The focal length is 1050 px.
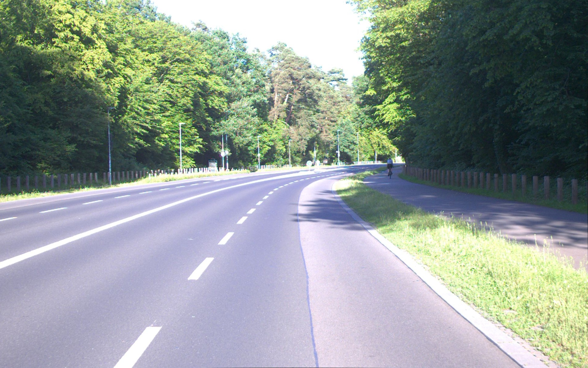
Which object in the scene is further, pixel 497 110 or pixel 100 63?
pixel 100 63

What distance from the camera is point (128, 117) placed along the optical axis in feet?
257

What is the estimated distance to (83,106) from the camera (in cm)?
7051

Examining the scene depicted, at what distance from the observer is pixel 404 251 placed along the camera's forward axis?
1739cm

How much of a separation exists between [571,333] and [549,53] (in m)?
28.6

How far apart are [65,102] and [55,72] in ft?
7.00

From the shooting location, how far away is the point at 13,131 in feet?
185

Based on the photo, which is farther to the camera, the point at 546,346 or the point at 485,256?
the point at 485,256

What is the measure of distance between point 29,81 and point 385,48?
69.4 feet

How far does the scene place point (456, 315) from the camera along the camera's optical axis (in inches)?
411

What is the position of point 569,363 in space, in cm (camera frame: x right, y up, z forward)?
(208, -137, 788)

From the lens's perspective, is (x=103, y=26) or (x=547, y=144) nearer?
(x=547, y=144)

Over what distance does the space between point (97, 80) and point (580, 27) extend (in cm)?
4481

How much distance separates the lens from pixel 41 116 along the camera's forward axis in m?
70.1

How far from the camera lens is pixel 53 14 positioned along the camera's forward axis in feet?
227

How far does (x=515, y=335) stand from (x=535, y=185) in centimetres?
2752

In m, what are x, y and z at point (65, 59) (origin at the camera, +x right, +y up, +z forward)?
(-14.84, 7.87, 68.58)

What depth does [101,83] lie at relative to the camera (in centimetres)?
7196

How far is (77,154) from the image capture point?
231ft

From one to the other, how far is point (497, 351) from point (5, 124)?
5191 cm

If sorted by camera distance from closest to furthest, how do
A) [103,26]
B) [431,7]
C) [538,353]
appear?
[538,353] < [431,7] < [103,26]

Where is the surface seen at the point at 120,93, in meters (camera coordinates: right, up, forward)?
(-11.54, 5.77, 70.73)

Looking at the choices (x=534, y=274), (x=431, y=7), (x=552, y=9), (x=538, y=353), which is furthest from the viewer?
(x=431, y=7)
